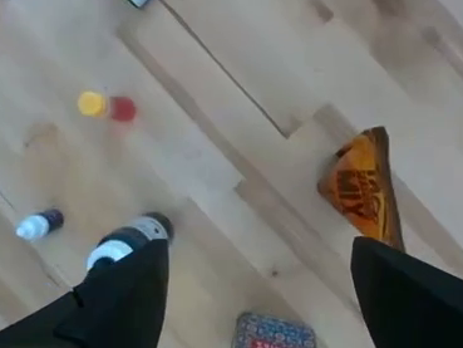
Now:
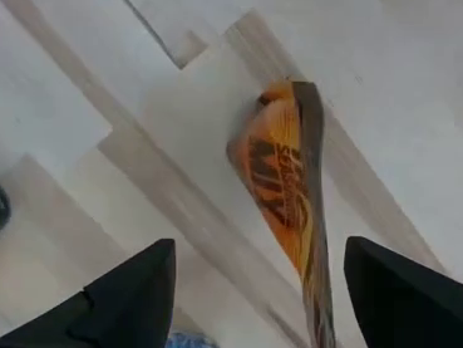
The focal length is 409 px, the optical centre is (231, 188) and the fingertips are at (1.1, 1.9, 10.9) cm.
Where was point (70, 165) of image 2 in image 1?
[215, 201]
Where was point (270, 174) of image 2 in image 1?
[353, 189]
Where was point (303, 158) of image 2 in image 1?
[377, 173]
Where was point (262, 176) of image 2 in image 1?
[347, 192]
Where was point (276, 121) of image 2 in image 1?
[356, 155]
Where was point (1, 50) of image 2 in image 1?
[178, 134]
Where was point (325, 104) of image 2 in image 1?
[389, 140]
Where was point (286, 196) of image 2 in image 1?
[364, 200]
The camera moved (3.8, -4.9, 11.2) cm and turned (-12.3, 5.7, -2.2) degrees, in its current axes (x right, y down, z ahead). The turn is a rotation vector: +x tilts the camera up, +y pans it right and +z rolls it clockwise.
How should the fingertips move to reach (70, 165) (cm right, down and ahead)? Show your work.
In image 1: (215, 201)
Lens distortion: small
Without the rotation = (215, 201) rotated by (12.3, -5.7, 2.2) degrees = (174, 111)
Disparity in x = 174 − 70 = 104 px
Pixels from centre = 174 − 231 = -57 px
Depth = (focal length × move right − pixels from centre × move ahead) / disparity = (409 × 3.8 − (-57) × 11.2) / 104 = (1554.2 − (-638.4)) / 104 = 2192.6 / 104 = 21.1 cm
Right of the camera = (x − centre x) × depth / focal length = (70 − 231) × 21.1 / 409 = -8.3 cm
Down from the camera = (y − centre y) × depth / focal length = (165 − 188) × 21.1 / 409 = -1.2 cm
Offset = (right, down, depth) − fingertips = (-8.3, -1.2, 21.1) − (1.1, 1.9, 10.9) = (-9.4, -3.1, 10.2) cm
Between the fingers? no
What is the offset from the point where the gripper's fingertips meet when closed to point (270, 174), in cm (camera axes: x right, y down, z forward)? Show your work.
In image 1: (353, 189)
Lens distortion: small
Without the rotation = (353, 189) rotated by (12.3, -5.7, 2.2) degrees = (313, 105)
Disparity in y = 105 − 174 = -69 px
Pixels from centre = 105 − 188 = -83 px
Depth = (focal length × move down − pixels from centre × move ahead) / disparity = (409 × (-4.9) − (-83) × 11.2) / (-69) = (-2004.1 − (-929.6)) / (-69) = -1074.5 / (-69) = 15.6 cm
Right of the camera = (x − centre x) × depth / focal length = (270 − 231) × 15.6 / 409 = 1.5 cm
Down from the camera = (y − centre y) × depth / focal length = (174 − 188) × 15.6 / 409 = -0.5 cm
Offset = (right, down, depth) − fingertips = (1.5, -0.5, 15.6) − (1.1, 1.9, 10.9) = (0.4, -2.4, 4.7) cm
Between the fingers? no
